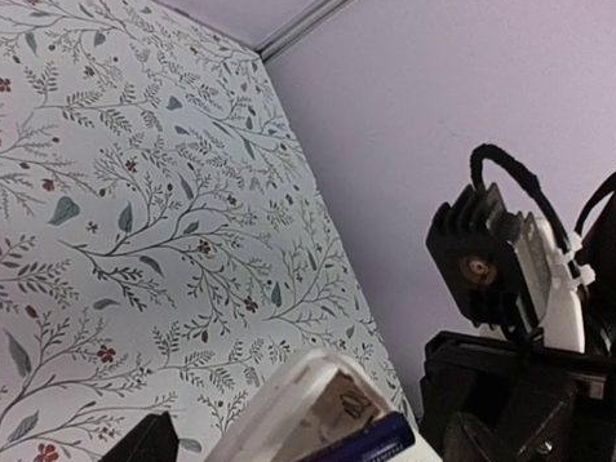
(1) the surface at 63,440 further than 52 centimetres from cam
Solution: no
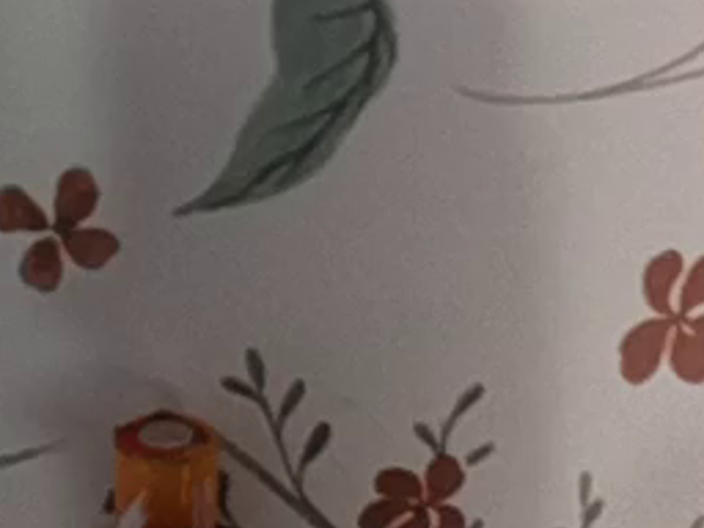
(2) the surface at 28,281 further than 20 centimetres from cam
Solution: no
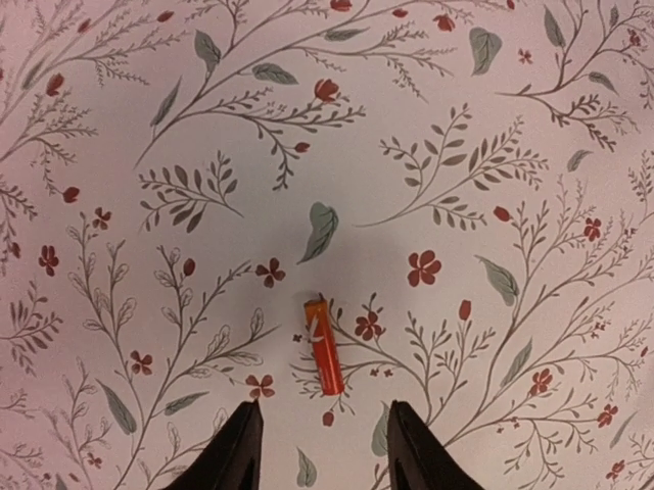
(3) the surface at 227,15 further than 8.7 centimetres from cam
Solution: yes
